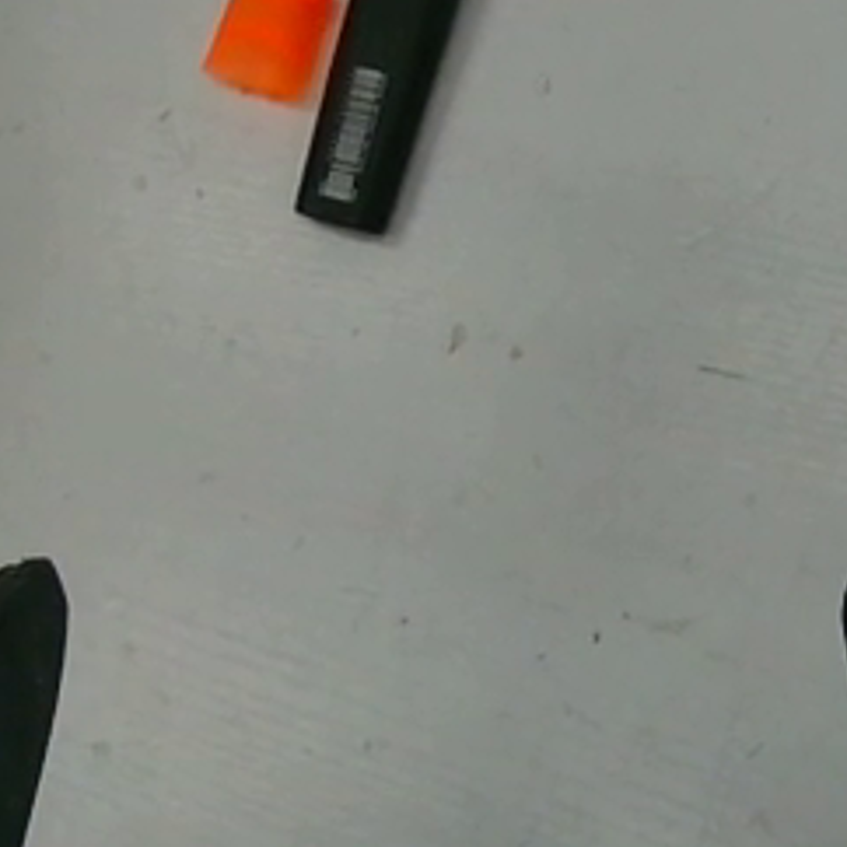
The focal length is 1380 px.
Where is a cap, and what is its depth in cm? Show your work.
Pixel: (267, 26)
Endpoints: (223, 15), (323, 48)
Size in the image = sqrt((323 - 223)^2 + (48 - 15)^2) = 105 px
Real size ≈ 2.6 cm
Depth = focal length * real size / size in the image = 1380 * 2.6 / 105 = 34.2 cm
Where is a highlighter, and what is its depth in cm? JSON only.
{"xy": [386, 85], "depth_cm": 33.1}
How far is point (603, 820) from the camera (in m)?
0.307
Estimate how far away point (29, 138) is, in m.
0.372
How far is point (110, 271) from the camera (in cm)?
35.9
